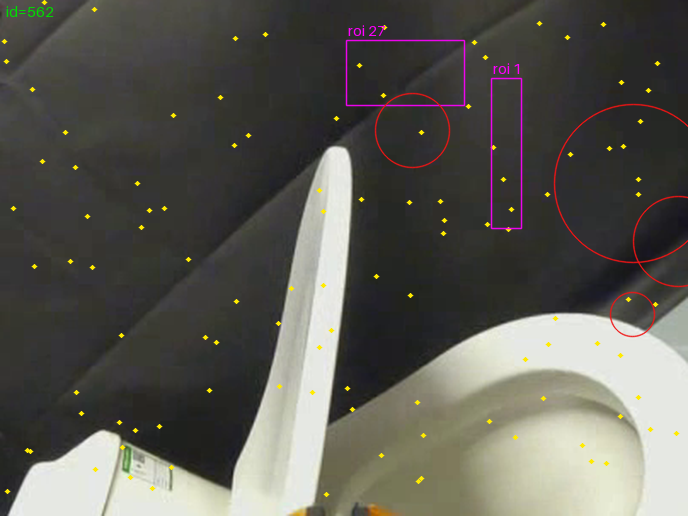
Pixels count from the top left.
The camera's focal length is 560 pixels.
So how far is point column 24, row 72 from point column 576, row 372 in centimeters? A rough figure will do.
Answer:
73 cm
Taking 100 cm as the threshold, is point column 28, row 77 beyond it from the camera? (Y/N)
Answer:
N
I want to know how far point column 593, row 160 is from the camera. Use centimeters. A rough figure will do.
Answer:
77 cm
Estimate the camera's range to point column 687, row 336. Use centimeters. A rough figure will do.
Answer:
78 cm
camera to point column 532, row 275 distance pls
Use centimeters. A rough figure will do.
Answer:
82 cm
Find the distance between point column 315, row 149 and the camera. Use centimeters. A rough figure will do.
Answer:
70 cm
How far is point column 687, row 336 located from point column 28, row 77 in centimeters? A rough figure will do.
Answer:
106 cm
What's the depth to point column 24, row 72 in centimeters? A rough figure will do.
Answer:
59 cm
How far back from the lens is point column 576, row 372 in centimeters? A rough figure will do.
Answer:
43 cm
